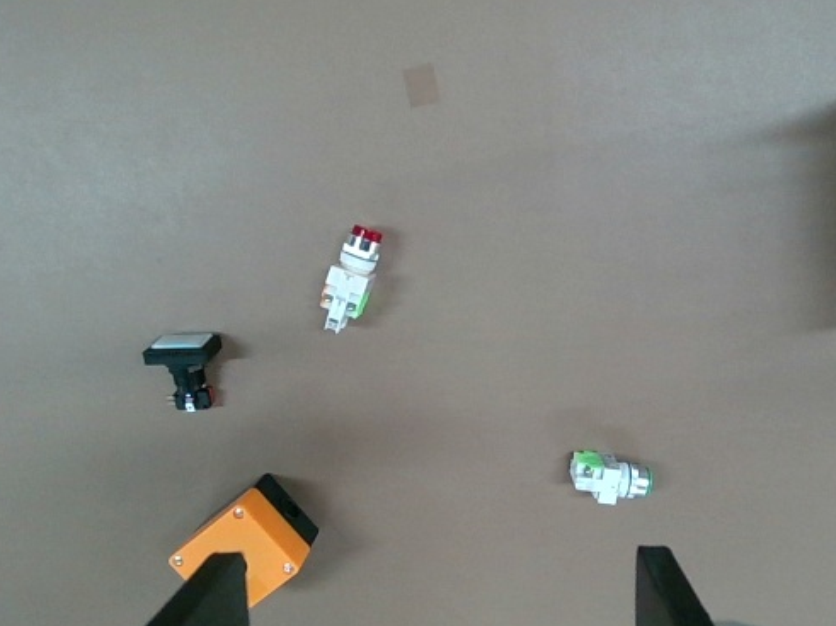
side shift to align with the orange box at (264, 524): Left: 164 mm.
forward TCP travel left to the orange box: 338 mm.
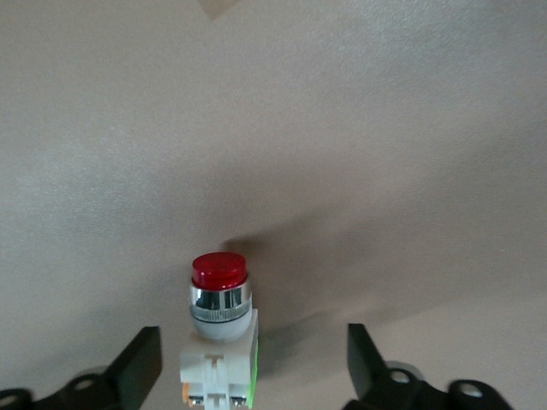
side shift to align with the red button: Left: 13 mm.
